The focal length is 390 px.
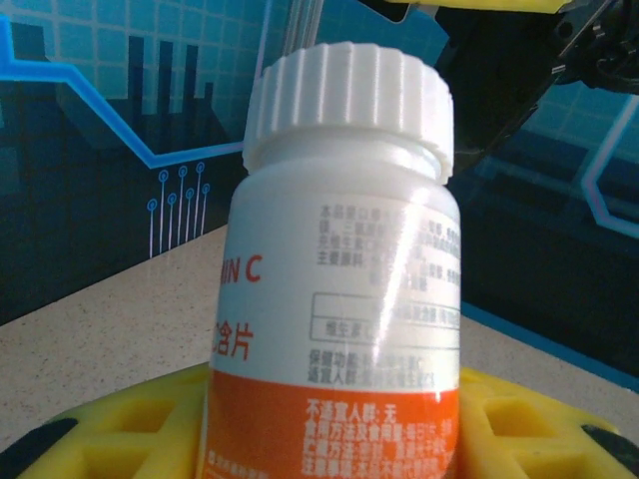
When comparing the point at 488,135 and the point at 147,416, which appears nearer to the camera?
the point at 147,416

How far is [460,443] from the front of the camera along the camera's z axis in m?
0.063

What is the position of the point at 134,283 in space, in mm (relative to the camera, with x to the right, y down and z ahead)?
(-245, 59, 511)

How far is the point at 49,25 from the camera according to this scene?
0.341 metres

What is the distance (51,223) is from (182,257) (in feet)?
0.659

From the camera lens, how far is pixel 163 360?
41.3cm

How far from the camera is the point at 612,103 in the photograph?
0.516m

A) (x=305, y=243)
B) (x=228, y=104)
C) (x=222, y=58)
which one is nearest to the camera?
(x=305, y=243)

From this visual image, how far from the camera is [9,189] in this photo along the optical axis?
14.26 inches

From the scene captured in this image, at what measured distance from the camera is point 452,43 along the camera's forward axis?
197 millimetres

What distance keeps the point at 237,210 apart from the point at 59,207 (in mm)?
441

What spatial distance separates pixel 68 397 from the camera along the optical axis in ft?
1.151

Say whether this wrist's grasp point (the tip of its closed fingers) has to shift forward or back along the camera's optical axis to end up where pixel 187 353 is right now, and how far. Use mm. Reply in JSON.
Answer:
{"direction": "forward", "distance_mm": 336}

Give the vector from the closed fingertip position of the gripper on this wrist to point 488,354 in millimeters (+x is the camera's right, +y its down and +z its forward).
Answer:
(242, 132, 463)

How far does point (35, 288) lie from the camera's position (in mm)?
423

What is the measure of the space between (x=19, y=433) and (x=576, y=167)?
0.713 metres

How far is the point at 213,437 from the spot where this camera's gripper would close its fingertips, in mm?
41

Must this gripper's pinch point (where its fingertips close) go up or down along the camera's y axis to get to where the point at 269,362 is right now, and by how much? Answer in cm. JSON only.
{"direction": "up", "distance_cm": 1.8}

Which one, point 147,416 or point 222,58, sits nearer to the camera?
point 147,416

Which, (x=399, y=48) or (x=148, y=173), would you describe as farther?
(x=399, y=48)

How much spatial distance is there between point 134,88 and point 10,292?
0.841ft

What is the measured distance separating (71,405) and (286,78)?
397 millimetres

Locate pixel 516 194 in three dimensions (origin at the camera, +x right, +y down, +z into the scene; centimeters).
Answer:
(30.7, -7.0, 60.1)

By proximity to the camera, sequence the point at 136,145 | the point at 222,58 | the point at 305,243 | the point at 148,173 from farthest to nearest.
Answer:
the point at 222,58 > the point at 148,173 > the point at 136,145 > the point at 305,243

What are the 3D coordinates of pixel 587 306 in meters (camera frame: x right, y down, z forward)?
(0.421, 0.107, 0.604)

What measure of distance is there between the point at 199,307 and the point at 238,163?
285 mm

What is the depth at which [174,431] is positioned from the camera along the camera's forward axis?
6.1cm
